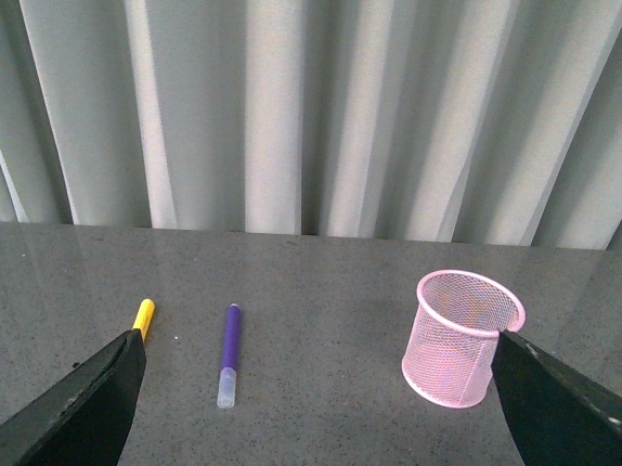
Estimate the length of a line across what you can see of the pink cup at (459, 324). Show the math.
Actual size ≈ 12.4 cm
Endpoints: (421, 395), (485, 277)
Apparent size = sqrt((485 - 421)^2 + (395 - 277)^2) = 134 px
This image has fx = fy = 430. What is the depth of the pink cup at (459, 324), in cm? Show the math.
Distance = focal length * actual size / apparent size = 430 * 12.4 / 134 = 39.8 cm
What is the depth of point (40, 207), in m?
0.672
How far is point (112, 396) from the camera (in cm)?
8.3
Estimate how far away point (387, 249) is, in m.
0.644
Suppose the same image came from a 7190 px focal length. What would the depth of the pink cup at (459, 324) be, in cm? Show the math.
Distance = focal length * actual size / apparent size = 7190 * 12.4 / 134 = 665.3 cm
